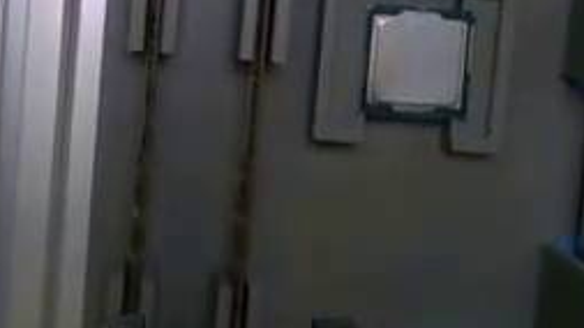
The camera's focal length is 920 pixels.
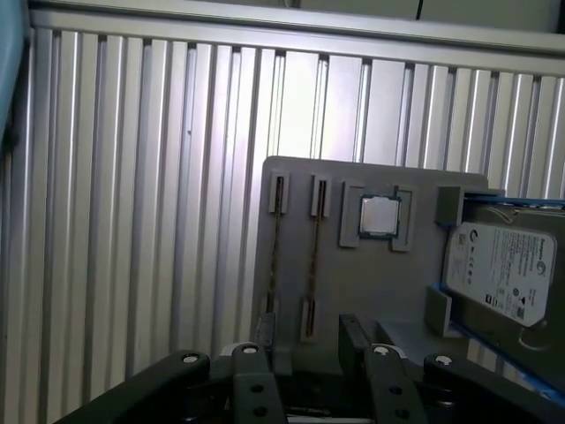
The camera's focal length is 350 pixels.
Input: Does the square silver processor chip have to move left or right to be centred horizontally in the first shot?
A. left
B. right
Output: A
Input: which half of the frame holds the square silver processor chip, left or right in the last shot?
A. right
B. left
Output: A
